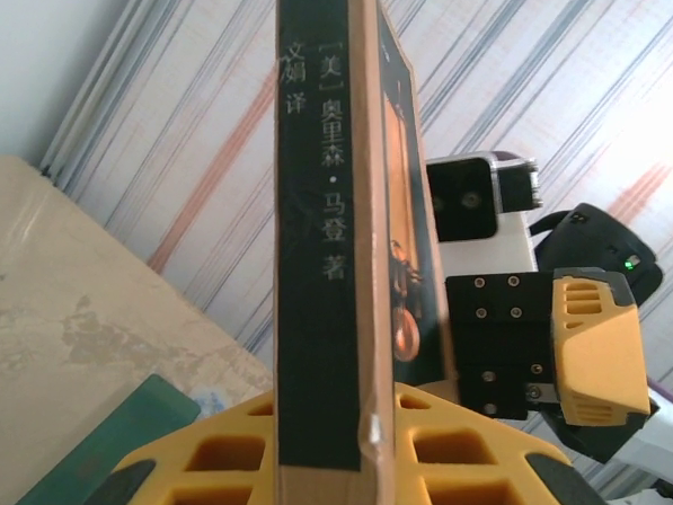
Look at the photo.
Q1. What's the z-distance of the surface at 377,167 from the camera?
A1. Approx. 6.1cm

Q2. The surface at 498,209 is how far from the camera?
A2. Approx. 21.7cm

Q3. How far from the camera would you say the surface at 184,24 is?
A3. Approx. 70.6cm

Q4. What's nearer the camera in this picture, the surface at 11,96 or the surface at 360,68?
A4. The surface at 360,68

Q5. Work out how far the surface at 260,377 is from the surface at 11,96.
A5. Approx. 59.4cm

Q6. depth of the surface at 260,377
A6. Approx. 64.7cm

